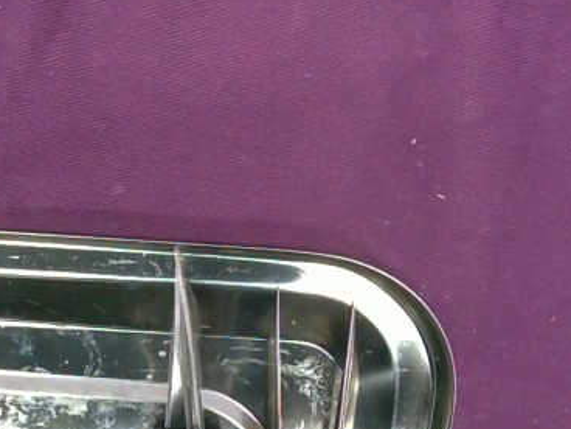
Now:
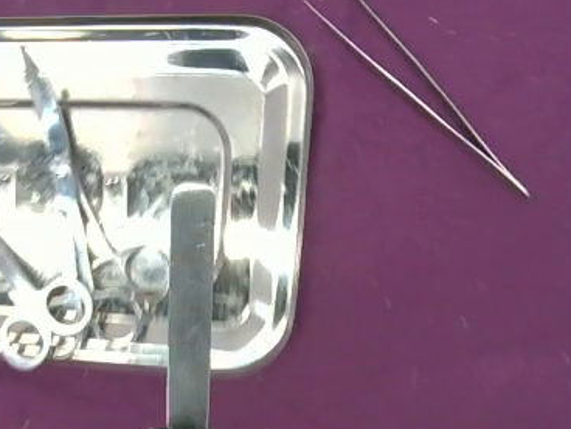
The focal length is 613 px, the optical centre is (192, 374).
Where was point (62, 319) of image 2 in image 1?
out of view
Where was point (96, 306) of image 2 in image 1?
out of view
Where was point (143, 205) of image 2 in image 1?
out of view
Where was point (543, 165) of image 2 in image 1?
out of view
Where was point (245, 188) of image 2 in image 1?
out of view
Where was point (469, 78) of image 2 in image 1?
out of view
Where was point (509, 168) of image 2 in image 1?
out of view
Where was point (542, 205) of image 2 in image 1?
out of view
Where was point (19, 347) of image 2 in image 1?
out of view
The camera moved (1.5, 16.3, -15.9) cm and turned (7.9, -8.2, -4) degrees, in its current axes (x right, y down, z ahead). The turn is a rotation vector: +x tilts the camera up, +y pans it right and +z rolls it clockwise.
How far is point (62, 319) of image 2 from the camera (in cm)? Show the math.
Match in image 1: out of view, so can't triangulate
Depth by eye ≈ 32.7 cm
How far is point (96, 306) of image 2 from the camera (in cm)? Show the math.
Match in image 1: out of view, so can't triangulate
Depth by eye ≈ 32.1 cm
